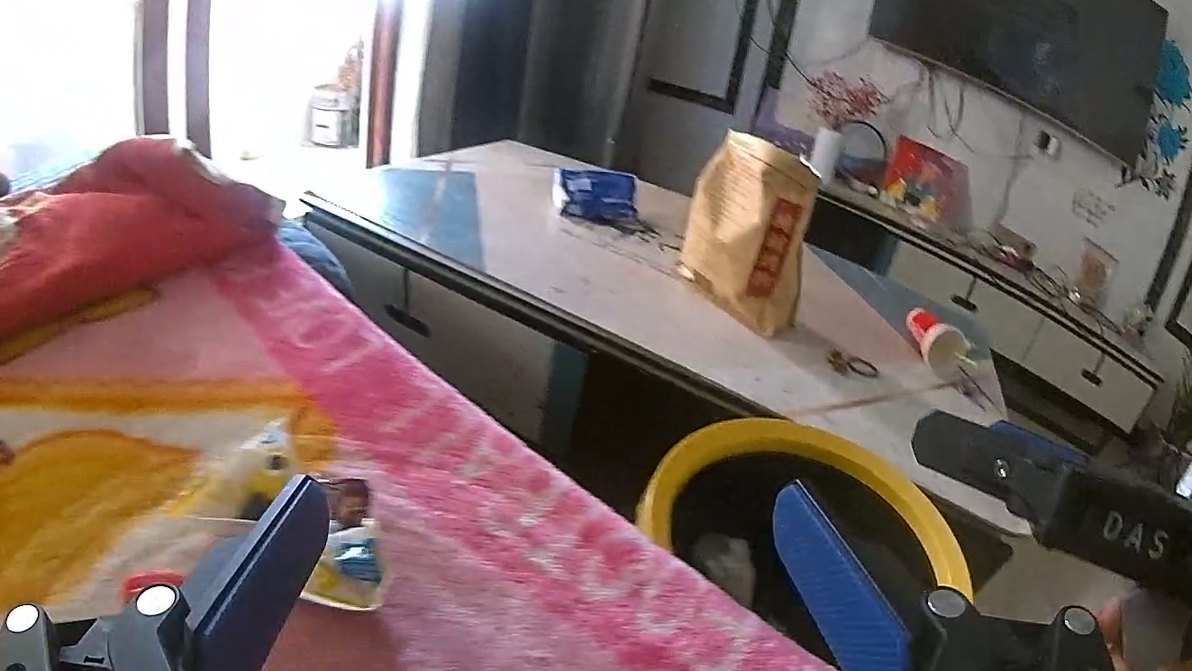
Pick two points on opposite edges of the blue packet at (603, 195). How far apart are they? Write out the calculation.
True size ≈ 15.8 cm
Edge pixels: (553, 194), (634, 196)
Size in pixels = sqrt((634 - 553)^2 + (196 - 194)^2) = 81 px
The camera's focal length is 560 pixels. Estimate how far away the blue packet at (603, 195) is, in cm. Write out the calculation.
Distance = focal length * true size / size in pixels = 560 * 15.8 / 81 = 109.2 cm
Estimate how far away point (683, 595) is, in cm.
23.7
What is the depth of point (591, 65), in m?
2.049
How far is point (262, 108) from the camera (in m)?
2.389
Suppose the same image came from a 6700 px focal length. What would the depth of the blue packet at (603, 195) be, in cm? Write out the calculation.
Distance = focal length * true size / size in pixels = 6700 * 15.8 / 81 = 1306.9 cm
